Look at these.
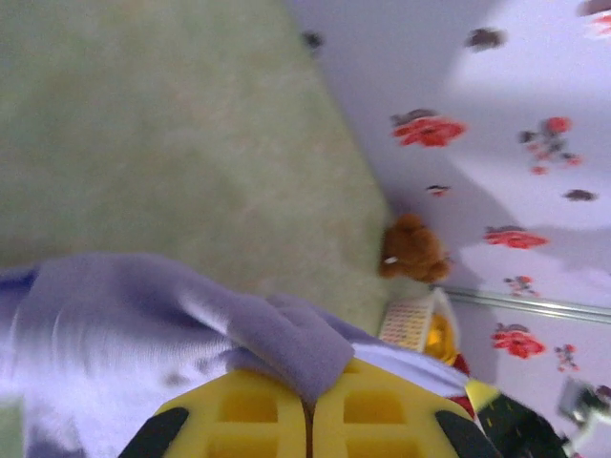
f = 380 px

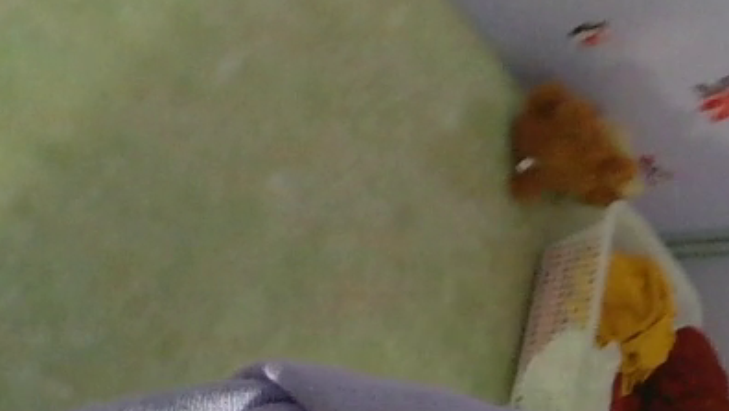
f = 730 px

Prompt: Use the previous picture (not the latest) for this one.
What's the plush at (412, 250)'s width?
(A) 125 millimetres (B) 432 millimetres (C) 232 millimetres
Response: (A) 125 millimetres

